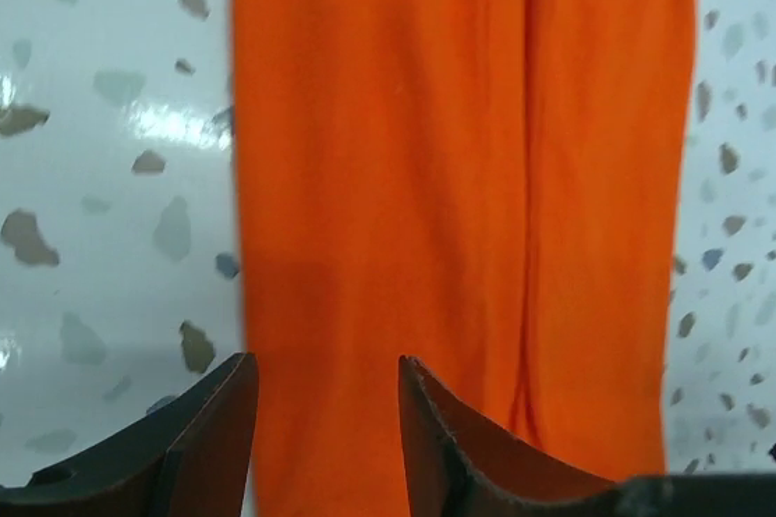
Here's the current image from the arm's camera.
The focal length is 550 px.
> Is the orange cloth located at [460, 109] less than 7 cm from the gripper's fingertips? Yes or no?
no
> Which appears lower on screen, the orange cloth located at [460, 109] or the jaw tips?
the jaw tips
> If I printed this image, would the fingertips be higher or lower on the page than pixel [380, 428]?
higher
